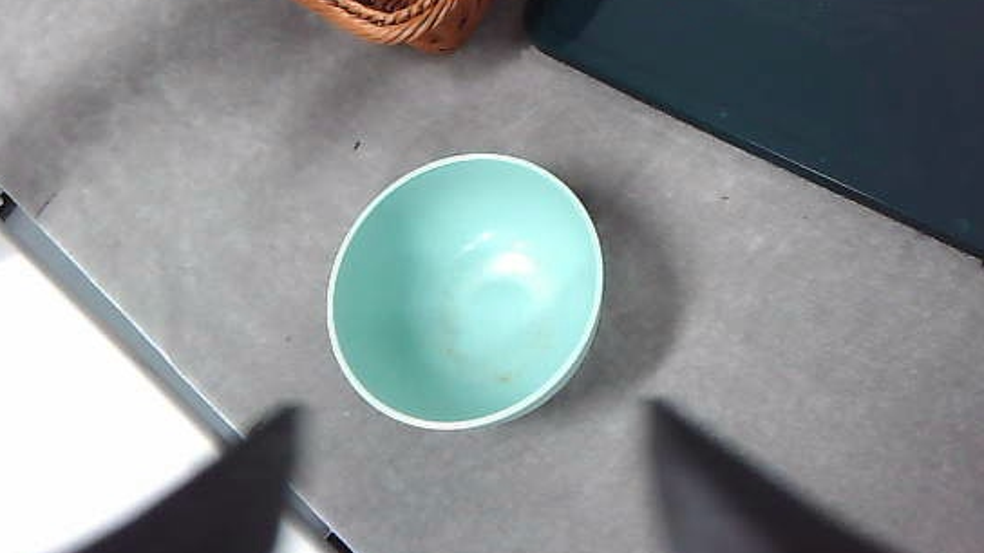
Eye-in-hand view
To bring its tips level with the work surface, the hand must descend 0.234 meters.
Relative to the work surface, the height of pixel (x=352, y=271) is 0.052 meters.
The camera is 0.352 meters above the work surface.
